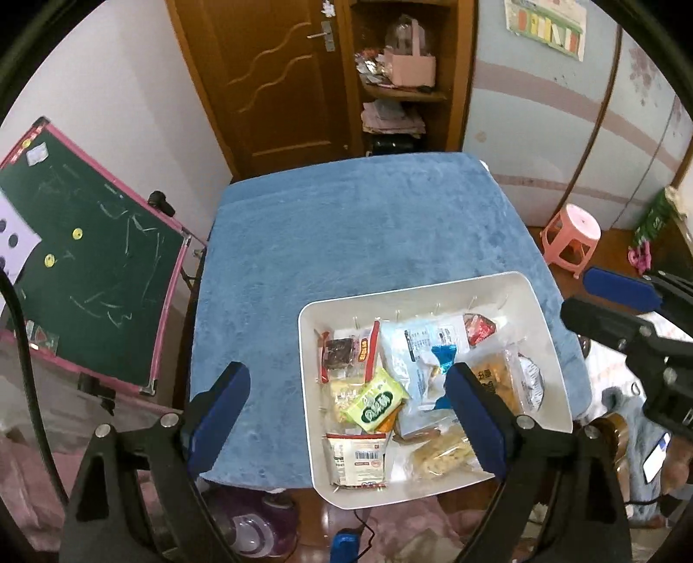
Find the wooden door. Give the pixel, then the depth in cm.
(277, 82), 109.8 centimetres
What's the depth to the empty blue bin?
not visible
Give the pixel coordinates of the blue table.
(355, 234)
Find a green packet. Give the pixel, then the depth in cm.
(377, 401), 27.6 centimetres
